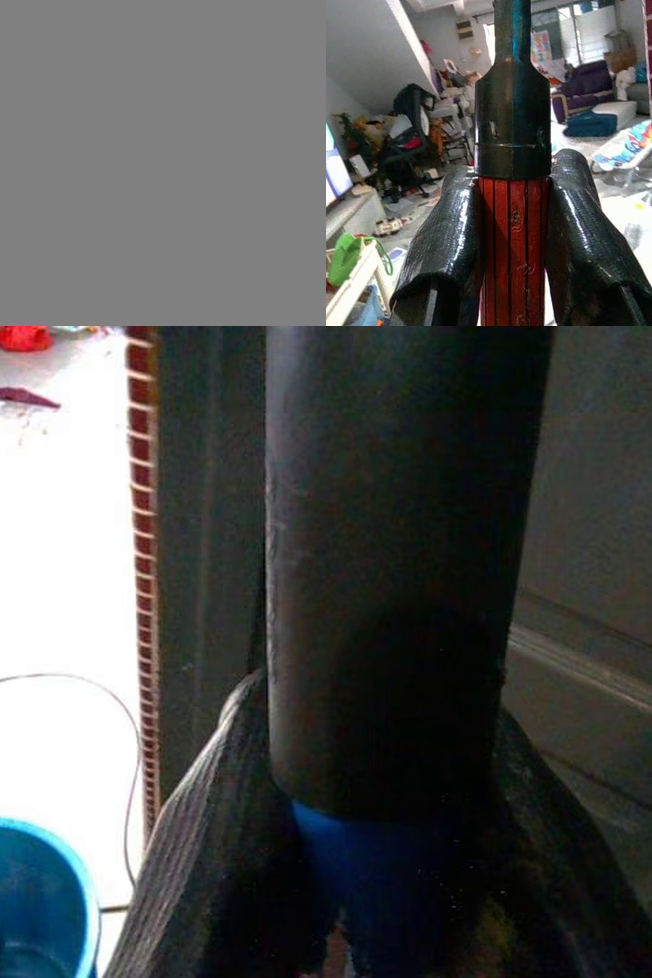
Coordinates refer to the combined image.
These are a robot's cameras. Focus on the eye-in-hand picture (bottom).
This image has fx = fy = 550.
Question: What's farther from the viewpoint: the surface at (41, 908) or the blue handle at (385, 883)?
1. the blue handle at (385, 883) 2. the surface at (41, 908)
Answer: 2

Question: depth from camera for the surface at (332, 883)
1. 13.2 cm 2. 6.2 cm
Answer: 2

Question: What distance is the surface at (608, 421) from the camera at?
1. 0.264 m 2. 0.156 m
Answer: 1

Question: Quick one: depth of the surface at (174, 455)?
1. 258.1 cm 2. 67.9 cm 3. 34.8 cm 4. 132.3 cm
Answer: 3

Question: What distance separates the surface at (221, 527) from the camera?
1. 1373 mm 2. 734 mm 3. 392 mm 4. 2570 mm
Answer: 3

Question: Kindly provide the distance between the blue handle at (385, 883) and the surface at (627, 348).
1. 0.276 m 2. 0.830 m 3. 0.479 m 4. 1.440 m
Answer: 1

